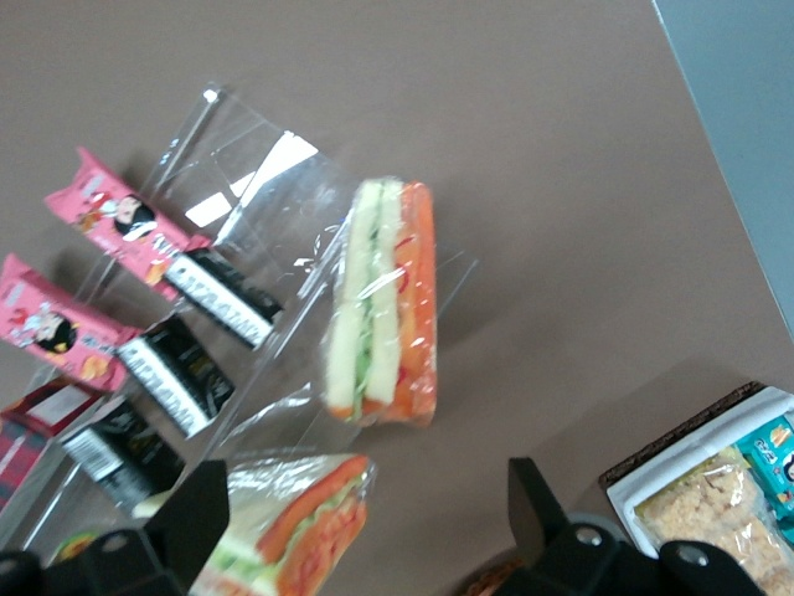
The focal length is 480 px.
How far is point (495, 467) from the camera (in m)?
0.49
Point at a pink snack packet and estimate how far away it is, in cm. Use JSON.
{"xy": [42, 322], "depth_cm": 36.8}
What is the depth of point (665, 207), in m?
0.47
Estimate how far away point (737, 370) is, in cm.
50.0
